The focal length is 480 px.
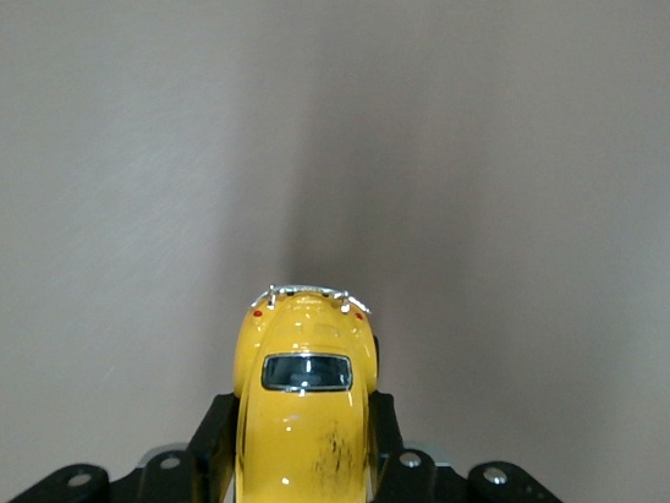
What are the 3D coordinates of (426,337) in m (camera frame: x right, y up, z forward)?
(0.051, -0.048, 0.269)

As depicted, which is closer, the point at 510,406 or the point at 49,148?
the point at 49,148

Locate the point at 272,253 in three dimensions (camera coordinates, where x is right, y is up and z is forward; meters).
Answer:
(-0.033, -0.001, 0.249)

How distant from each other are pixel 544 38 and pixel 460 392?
0.204m

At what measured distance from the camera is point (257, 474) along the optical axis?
0.128 metres

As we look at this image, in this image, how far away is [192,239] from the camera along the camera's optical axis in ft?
0.793

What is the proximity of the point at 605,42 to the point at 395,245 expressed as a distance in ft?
0.540

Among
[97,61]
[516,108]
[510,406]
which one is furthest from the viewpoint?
[510,406]

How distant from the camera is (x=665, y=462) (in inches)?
12.11

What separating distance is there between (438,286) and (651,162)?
0.147m

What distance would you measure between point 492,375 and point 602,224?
4.30 inches

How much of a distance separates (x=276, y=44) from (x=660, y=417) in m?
0.323

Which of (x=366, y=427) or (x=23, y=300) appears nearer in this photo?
(x=366, y=427)

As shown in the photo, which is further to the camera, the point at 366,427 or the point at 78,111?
the point at 78,111

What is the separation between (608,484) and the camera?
0.303 metres

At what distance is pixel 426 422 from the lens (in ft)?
0.908

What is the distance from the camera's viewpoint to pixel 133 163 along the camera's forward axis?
232mm

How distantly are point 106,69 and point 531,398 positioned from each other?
0.965 feet

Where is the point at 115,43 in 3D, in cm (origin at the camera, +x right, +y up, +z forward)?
(-10.5, 10.0, 22.3)

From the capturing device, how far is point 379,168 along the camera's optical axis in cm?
25.2

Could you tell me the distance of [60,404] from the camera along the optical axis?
243 millimetres

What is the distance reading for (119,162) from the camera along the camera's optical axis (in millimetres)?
231

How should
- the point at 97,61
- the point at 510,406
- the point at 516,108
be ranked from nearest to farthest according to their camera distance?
the point at 97,61
the point at 516,108
the point at 510,406
